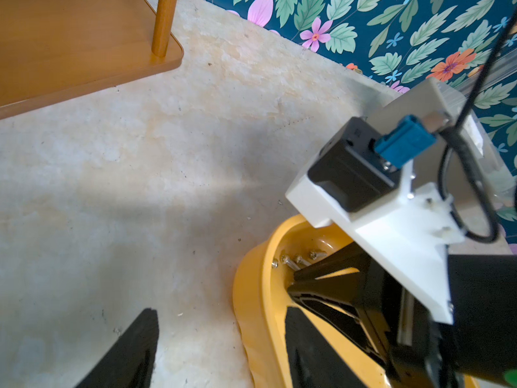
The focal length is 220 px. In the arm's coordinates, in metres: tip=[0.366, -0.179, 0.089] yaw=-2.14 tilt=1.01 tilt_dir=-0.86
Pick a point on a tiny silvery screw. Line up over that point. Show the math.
Tiny silvery screw: at (286, 260)
Spot straight below the gripper: (186, 315)
Offset right in the image: about 0.086 m
Offset up in the image: about 0.041 m
Image right, in the arm's axes = (cos(yaw), sin(yaw)) = (cos(-2.14), sin(-2.14)) = (-0.539, -0.842)
Image up, in the arm's axes = (-sin(yaw), cos(yaw)) = (0.842, -0.539)
Move = offset right * image right + offset up * image up = 0.086 * (-0.539, -0.842) + 0.041 * (0.842, -0.539) = (-0.012, -0.095) m
New position = tip + move = (0.366, -0.179) + (-0.012, -0.095) = (0.354, -0.274) m
Distance to move = sqrt((-0.012)^2 + (-0.095)^2) = 0.096 m
Lined up to begin with (within 0.02 m)? 0.096 >= 0.02, so no
